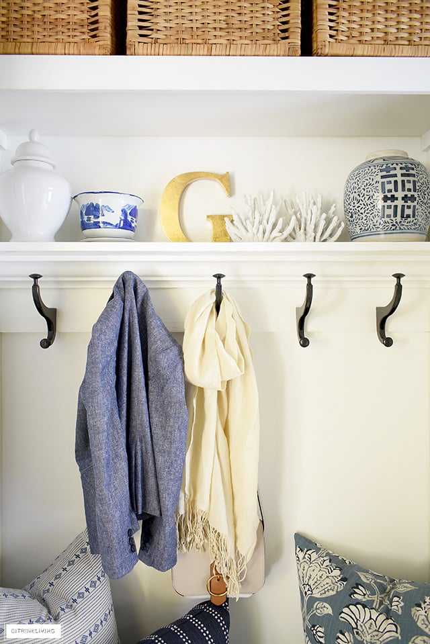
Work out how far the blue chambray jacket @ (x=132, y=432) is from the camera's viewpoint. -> The camera is 151 centimetres from the blue chambray jacket @ (x=132, y=432).
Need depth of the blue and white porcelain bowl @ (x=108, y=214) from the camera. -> Looks like 157 centimetres.
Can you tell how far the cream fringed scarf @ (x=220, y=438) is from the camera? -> Maybe 158 centimetres.
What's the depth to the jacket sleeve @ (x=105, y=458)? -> Looks like 142 centimetres.
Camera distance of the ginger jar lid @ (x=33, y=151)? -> Roughly 152 centimetres.
